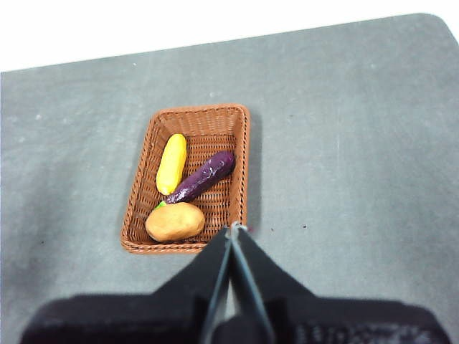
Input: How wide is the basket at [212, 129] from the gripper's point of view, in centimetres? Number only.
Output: 18.9
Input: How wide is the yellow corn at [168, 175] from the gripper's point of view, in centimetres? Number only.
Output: 4.1
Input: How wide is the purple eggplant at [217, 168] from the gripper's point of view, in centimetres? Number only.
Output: 3.6
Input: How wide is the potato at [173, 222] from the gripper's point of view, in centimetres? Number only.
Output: 5.5
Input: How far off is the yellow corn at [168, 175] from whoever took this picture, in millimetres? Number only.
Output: 547
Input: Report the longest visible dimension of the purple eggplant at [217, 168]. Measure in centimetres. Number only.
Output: 14.1
